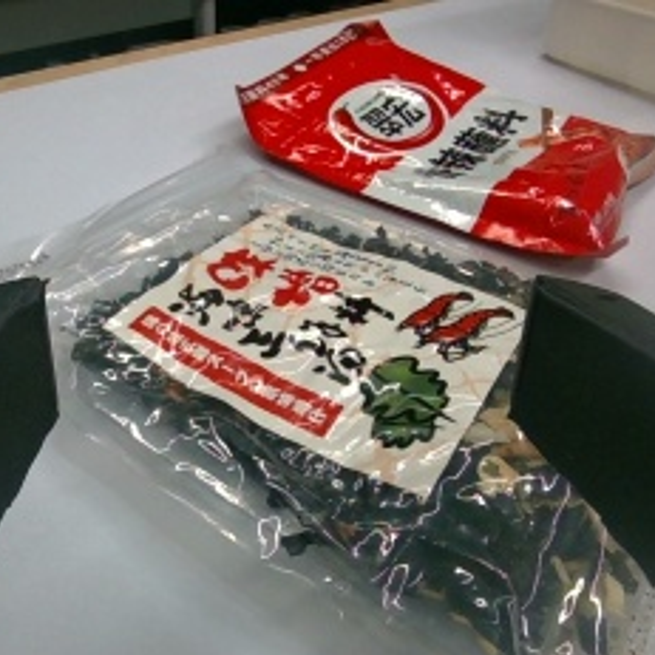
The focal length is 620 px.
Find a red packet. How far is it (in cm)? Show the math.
Pixel: (449, 134)
Edge pixels: (276, 71), (619, 213)
Size in the image = √((619 − 276)² + (213 − 71)²) = 371 px
Real size ≈ 20.9 cm
Distance = focal length × real size / size in the image = 620 × 20.9 / 371 = 34.9 cm
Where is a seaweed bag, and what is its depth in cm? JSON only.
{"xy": [313, 412], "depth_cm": 18.7}
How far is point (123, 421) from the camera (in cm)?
19.0
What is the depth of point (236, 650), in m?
0.153
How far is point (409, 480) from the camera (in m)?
0.164
